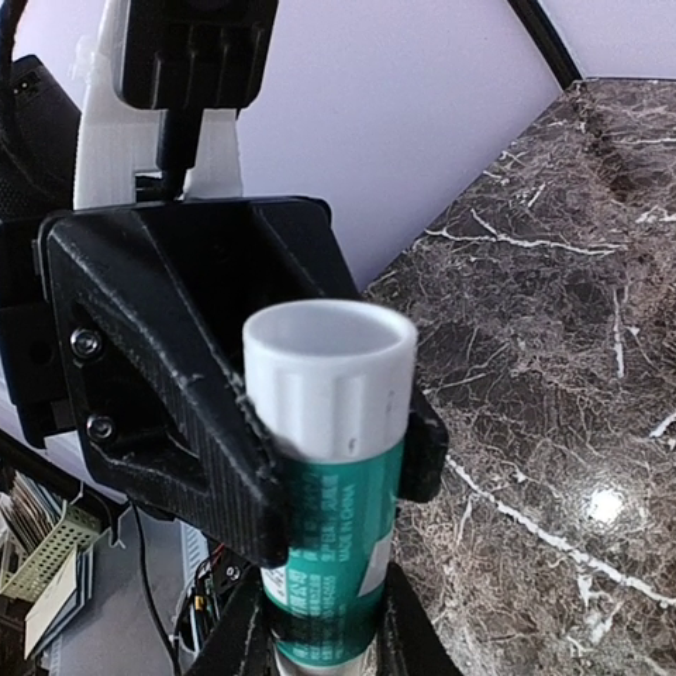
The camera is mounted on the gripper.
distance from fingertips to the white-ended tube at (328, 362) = 62 mm
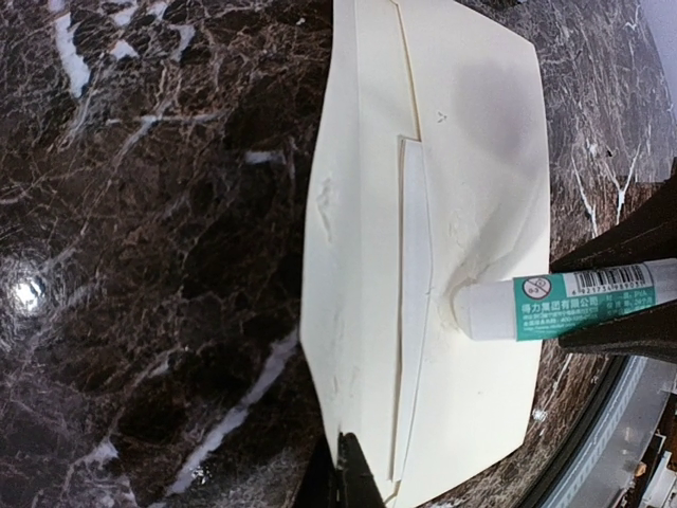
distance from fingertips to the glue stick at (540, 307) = 77 mm
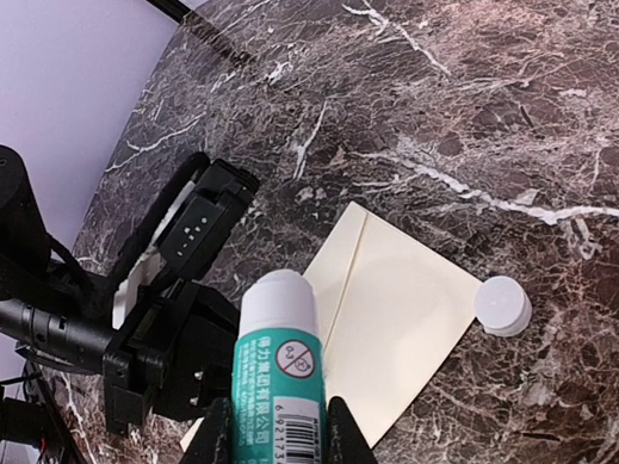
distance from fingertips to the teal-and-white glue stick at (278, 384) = 16 mm
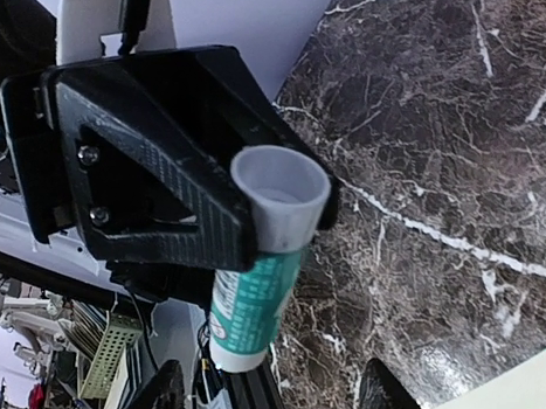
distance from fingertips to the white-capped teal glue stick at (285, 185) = 50 mm
